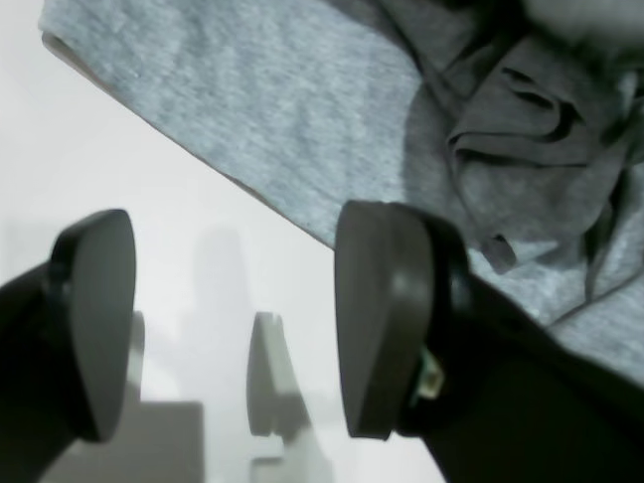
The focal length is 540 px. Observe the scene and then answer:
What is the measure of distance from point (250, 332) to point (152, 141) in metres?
0.092

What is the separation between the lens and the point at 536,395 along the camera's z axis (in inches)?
2.69

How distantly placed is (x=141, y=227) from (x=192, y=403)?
7.8 centimetres

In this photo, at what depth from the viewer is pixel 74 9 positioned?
0.225 m

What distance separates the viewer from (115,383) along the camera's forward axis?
9.7cm

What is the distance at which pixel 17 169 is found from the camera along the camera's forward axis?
21.2 cm

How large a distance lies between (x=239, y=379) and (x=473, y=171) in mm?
133

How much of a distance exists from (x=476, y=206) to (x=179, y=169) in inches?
5.02

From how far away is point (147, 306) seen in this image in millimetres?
219

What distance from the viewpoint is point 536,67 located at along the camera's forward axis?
0.238 meters

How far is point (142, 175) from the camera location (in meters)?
0.225

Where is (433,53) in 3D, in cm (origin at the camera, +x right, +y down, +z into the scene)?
(4.8, -8.3, 25.5)

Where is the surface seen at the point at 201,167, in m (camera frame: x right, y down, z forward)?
(-0.053, -0.032, 0.232)

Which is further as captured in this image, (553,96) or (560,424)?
(553,96)

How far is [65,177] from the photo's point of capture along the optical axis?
0.712ft

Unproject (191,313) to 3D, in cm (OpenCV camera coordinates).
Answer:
(-5.6, 3.1, 22.3)

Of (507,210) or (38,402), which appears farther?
(507,210)

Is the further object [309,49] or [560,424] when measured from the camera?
[309,49]

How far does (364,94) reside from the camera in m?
0.253

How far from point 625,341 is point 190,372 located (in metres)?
0.194

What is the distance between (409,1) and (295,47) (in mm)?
54
